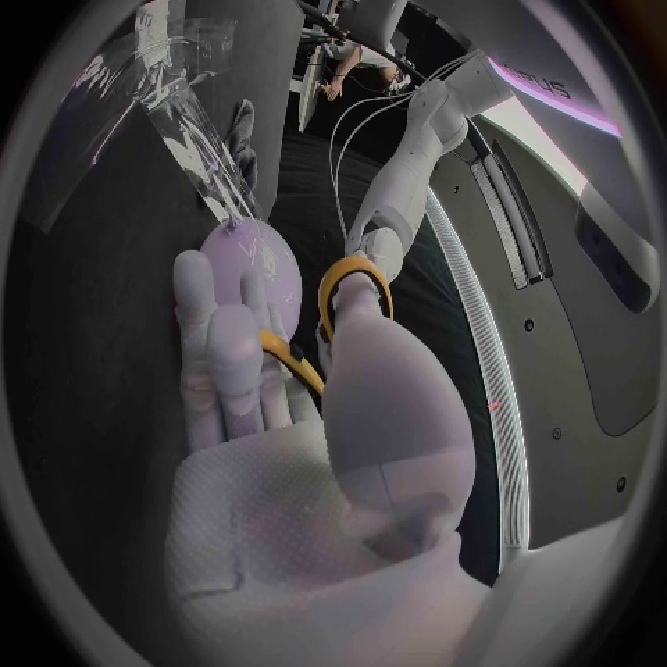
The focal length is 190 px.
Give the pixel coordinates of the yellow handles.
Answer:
(356, 264)

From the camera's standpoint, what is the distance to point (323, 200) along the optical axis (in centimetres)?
136.5

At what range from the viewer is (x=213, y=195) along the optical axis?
138mm

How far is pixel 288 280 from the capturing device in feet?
0.733

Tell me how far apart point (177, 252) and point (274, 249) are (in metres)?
0.124

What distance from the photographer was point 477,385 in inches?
44.45

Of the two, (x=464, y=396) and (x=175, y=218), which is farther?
(x=464, y=396)

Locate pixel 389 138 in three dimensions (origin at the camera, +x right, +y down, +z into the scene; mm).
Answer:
(871, -2203, 2022)

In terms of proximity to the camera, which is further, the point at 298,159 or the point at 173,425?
the point at 298,159

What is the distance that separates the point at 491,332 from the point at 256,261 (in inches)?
65.66

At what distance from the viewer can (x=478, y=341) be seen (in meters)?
1.251

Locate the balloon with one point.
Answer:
(256, 266)

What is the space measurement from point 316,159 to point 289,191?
0.740m

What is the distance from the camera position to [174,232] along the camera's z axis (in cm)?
16.3

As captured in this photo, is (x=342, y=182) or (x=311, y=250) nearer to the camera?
(x=311, y=250)

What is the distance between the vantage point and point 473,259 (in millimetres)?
1345

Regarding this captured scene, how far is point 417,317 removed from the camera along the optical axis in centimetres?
118.2

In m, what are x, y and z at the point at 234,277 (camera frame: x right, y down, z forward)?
(-0.097, -0.046, 0.177)

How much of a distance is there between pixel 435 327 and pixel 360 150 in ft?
7.599
